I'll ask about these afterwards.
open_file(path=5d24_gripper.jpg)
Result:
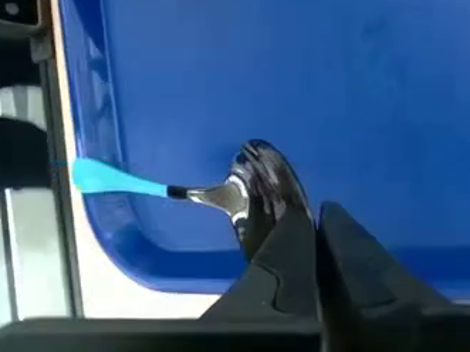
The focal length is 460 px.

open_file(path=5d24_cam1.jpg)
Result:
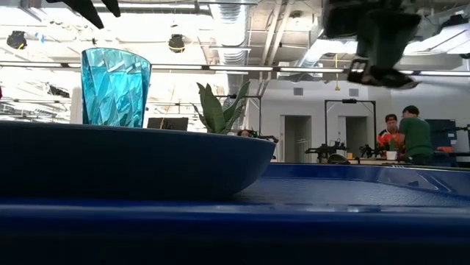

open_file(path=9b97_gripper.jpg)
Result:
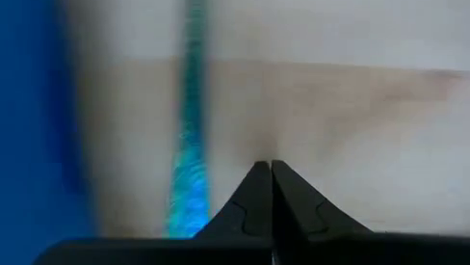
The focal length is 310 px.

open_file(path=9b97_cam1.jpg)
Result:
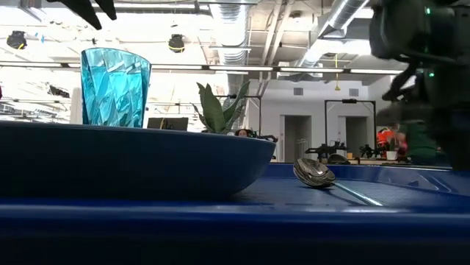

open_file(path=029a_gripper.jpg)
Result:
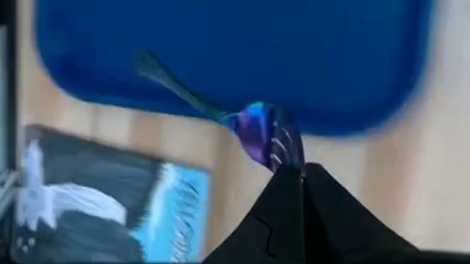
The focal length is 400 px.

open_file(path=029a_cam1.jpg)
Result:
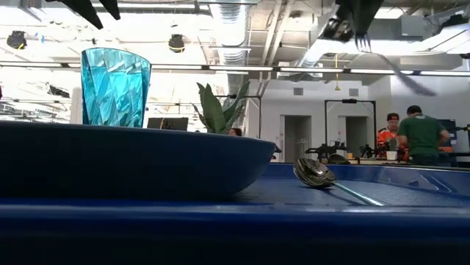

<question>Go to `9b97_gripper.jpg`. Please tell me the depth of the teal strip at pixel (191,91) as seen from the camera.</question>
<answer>10.5 cm</answer>
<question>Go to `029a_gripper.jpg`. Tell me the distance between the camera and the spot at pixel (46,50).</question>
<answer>39.7 cm</answer>
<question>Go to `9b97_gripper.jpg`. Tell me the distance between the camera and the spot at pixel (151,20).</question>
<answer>9.6 cm</answer>
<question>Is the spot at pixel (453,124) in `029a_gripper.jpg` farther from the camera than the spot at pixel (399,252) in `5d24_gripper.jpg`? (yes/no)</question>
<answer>yes</answer>
